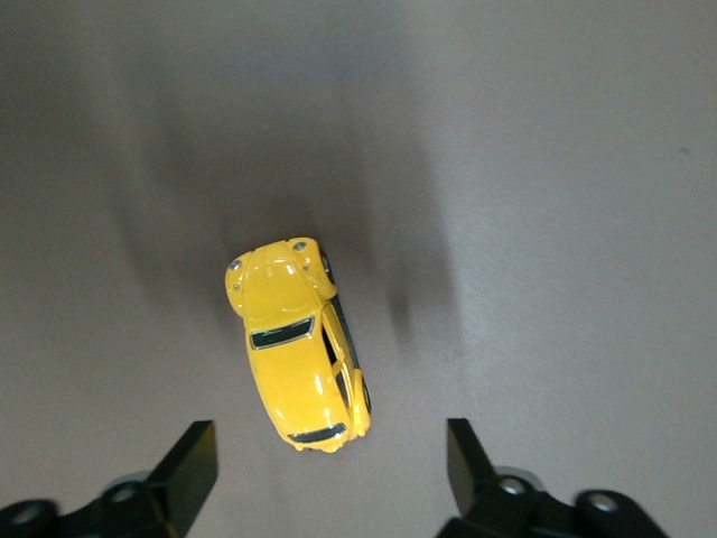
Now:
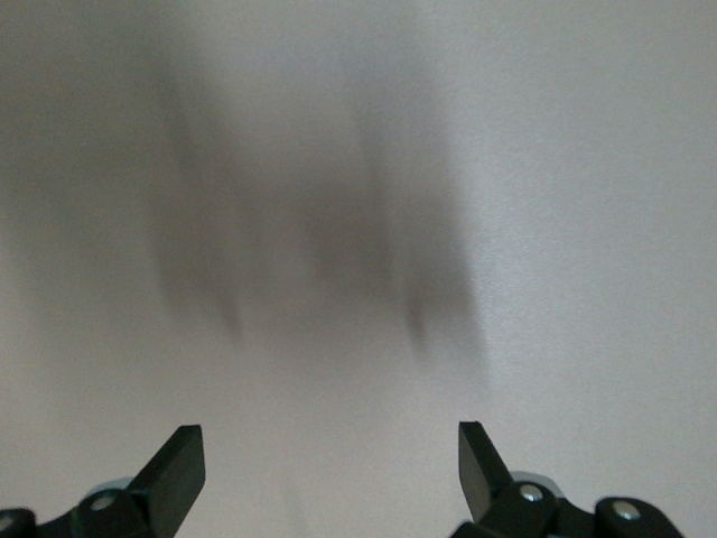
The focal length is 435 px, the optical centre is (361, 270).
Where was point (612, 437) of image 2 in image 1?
out of view
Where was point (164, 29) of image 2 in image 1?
[261, 454]
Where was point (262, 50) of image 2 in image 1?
[350, 477]
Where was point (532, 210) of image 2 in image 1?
out of view
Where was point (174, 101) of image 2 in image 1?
[267, 508]
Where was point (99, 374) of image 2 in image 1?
out of view
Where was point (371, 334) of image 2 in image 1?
out of view
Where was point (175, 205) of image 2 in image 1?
out of view
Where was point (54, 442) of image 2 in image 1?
out of view
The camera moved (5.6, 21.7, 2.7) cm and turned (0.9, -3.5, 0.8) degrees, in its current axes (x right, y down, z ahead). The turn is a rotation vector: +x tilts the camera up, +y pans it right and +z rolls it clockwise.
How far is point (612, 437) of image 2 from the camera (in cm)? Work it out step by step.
Match in image 1: out of view, so can't triangulate
Depth ≈ 21.3 cm
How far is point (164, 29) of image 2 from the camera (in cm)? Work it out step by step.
Match in image 1: (261, 454)
Lens distortion: small
Corrected for the turn = (261, 454) rotated by (-0.9, 3.5, -0.8) degrees = (291, 461)
Disparity in y = 461 - 29 = 432 px
Pixels from centre = 461 - 270 = 191 px
Depth = (focal length · move down - pixels from centre · move ahead) / disparity = (435 · 21.7 - 191 · 2.7) / 432 = (9439.5 - 515.7) / 432 = 8923.8 / 432 = 20.7 cm
